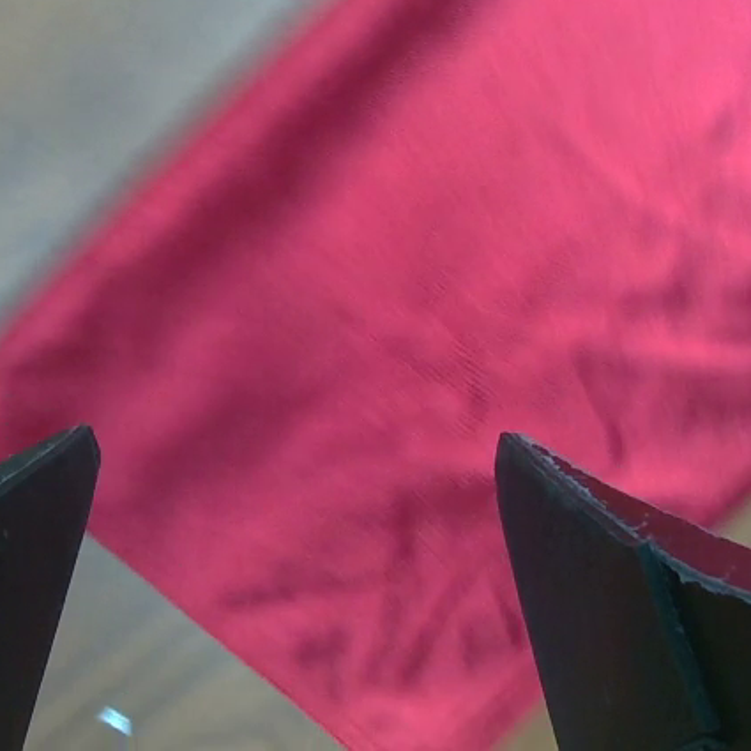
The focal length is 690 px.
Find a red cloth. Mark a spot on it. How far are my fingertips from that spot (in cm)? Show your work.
Where the fingertips would meet: at (293, 446), depth ≈ 14.8 cm
Red cloth: at (553, 189), depth ≈ 23.3 cm
Forward = object depth - fingertip depth = 23.3 - 14.8 = 8.5 cm
Right of the fingertips ≈ 8.3 cm
Down from the fingertips ≈ -7.3 cm
Straight-line distance = sqrt(forward^2 + right^2 + down^2) = sqrt(8.5^2 + 8.3^2 + (-7.3)^2) = 13.9 cm
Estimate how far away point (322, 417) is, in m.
0.24
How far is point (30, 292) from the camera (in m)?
0.22
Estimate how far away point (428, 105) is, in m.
0.23
